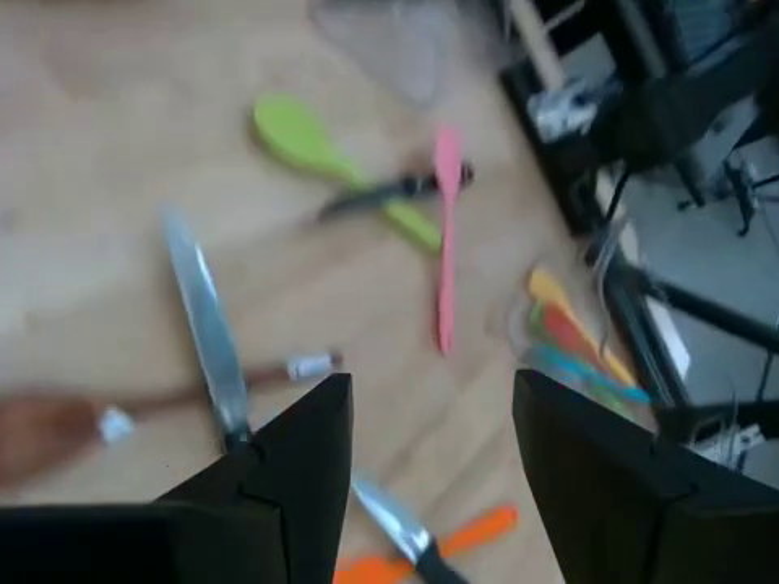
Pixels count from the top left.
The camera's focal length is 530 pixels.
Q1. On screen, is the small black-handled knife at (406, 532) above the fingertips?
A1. No.

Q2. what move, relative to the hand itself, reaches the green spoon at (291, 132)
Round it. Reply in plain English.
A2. Move the gripper 8 cm to the left, 4 cm up and 30 cm forward.

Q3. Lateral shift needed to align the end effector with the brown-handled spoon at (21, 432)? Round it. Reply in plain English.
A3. Something like 17 cm to the left.

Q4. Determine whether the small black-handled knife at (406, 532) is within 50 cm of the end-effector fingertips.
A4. Yes.

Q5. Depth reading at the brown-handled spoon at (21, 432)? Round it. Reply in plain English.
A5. Estimated at 23 cm.

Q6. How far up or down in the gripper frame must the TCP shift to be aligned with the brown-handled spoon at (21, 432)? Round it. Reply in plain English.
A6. It's 8 cm down.

